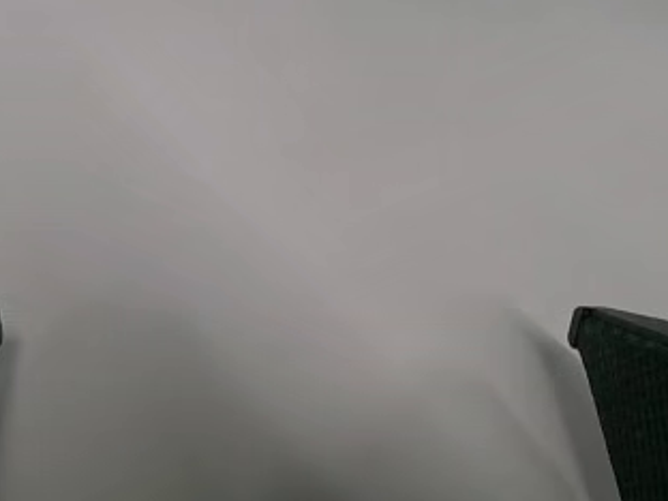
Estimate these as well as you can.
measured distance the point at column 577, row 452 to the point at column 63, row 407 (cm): 6.5
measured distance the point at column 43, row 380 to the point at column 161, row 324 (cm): 1.8
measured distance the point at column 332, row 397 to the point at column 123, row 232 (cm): 4.2
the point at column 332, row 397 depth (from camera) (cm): 11.1
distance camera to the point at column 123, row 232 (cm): 12.8
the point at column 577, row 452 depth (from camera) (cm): 11.0
